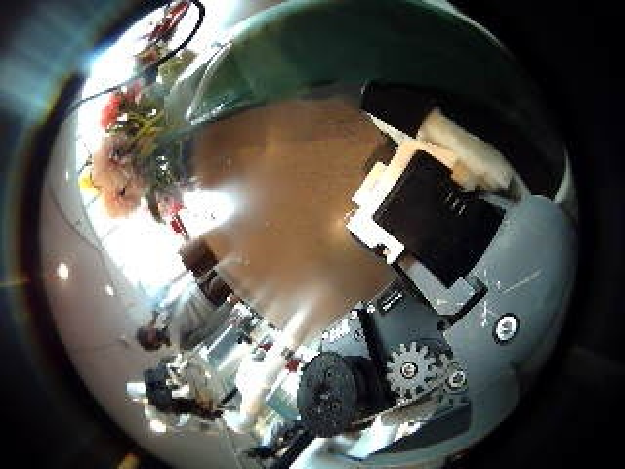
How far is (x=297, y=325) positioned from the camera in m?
0.318

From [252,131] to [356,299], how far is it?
0.561ft

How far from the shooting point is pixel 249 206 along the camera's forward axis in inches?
5.71

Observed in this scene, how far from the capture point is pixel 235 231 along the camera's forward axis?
0.199m

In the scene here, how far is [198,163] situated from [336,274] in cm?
21.8

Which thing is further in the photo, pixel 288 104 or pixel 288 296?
pixel 288 296

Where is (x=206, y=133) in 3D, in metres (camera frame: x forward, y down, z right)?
(0.117, -0.102, -0.107)

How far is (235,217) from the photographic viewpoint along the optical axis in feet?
0.579

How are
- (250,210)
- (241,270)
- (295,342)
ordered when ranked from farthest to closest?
(295,342) → (241,270) → (250,210)

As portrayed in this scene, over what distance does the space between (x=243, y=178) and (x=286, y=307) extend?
0.252 metres

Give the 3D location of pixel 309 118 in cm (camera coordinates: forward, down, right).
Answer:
(6.7, -6.1, 0.1)

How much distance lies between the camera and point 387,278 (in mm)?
99

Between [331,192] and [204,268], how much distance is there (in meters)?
0.462

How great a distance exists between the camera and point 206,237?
1.117ft

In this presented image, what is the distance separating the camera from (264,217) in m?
0.141

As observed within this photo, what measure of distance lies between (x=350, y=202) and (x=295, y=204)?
4.2 cm

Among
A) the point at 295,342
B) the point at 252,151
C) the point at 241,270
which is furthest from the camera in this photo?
the point at 295,342

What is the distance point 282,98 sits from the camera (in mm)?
66

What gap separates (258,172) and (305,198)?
0.150 feet

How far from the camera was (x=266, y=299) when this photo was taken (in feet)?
1.060

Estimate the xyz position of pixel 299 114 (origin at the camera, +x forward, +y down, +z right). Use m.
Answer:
(0.068, -0.065, -0.004)

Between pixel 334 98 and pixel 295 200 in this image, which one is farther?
pixel 295 200
